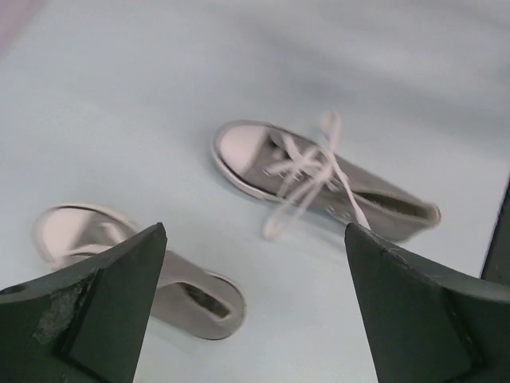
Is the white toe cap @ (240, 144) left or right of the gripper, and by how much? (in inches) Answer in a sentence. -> The off-center distance of the white toe cap @ (240, 144) from the gripper centerline is 0.7in left.
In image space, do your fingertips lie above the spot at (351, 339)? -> Yes.
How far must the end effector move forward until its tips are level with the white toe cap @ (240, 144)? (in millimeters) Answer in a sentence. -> Only counting the approach direction, the white toe cap @ (240, 144) is forward of the fingertip plane by 194mm.
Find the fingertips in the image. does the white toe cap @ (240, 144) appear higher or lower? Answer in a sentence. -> In the image, the white toe cap @ (240, 144) appears higher than the fingertips.
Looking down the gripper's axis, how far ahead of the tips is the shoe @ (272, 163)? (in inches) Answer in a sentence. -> The shoe @ (272, 163) lies ahead of the gripper tips, along the gripper axis, by 6.6in.
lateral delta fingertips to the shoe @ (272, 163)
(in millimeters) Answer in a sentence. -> Compared with the fingertips, the shoe @ (272, 163) sits off to the side by 19mm right.
